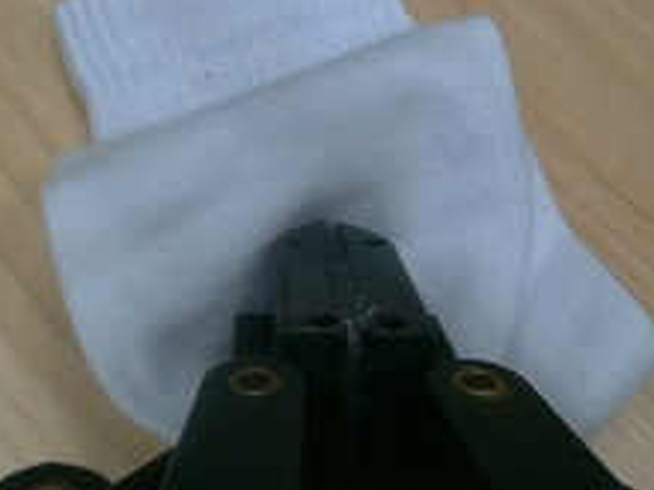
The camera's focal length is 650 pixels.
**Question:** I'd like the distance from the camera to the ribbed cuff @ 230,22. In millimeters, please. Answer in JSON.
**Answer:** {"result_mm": 115}

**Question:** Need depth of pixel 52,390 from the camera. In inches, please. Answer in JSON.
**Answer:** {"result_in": 4.1}

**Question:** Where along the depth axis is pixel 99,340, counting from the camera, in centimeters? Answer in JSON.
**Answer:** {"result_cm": 9.5}

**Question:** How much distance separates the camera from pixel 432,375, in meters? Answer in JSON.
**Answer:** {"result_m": 0.077}

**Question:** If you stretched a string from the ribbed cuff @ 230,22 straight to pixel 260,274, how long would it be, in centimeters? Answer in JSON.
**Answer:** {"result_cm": 4.7}

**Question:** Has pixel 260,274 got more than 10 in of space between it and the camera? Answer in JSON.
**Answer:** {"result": false}

